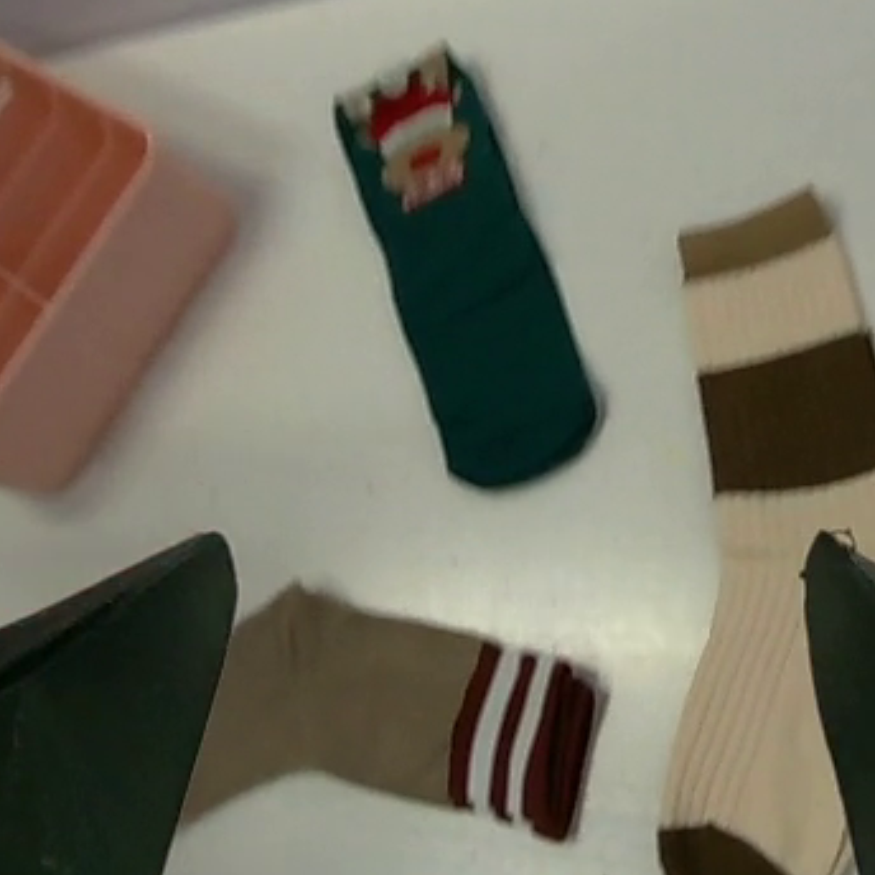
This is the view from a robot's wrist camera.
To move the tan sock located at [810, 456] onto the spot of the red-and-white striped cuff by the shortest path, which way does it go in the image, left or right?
left

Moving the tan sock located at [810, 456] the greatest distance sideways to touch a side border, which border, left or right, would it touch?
left

